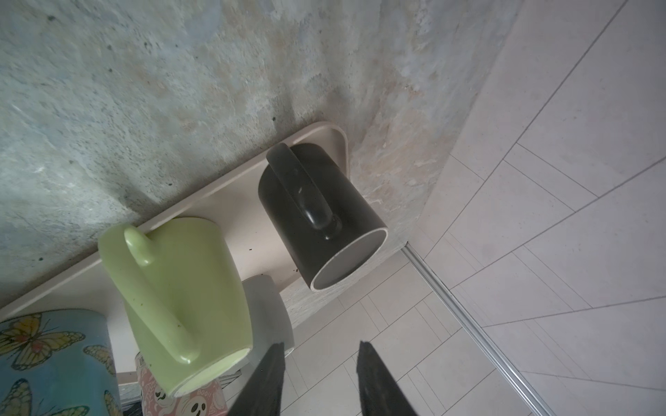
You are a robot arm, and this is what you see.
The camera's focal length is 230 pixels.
If you compare how far the teal mug @ (56,358) and the handle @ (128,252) are from the gripper's fingertips, which one is closer?
Answer:
handle
In the image, does the teal mug @ (56,358) appear up or down from the black mug @ (331,230)?
Answer:
down
Looking at the picture, would you say the black mug @ (331,230) is left or right of the teal mug @ (56,358)?
Answer:
right
